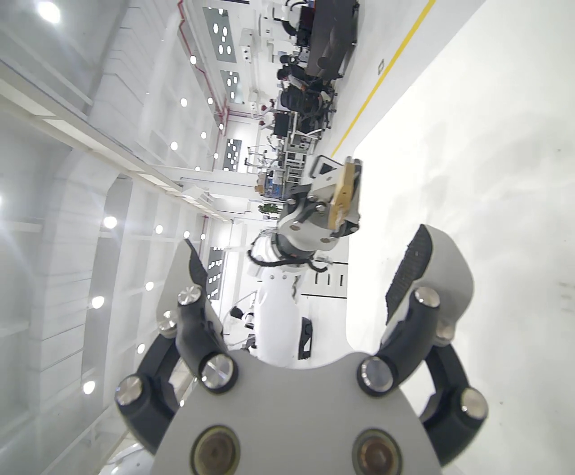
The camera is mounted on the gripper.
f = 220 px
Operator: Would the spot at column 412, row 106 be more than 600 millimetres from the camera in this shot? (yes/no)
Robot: No.
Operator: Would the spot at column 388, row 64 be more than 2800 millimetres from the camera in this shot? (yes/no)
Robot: No.
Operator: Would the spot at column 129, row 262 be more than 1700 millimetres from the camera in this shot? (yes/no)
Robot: Yes.
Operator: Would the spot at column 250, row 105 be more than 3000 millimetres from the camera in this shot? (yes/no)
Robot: Yes.
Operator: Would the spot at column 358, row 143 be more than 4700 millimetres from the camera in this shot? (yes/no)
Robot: No.
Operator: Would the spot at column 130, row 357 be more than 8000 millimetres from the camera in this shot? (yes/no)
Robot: No.
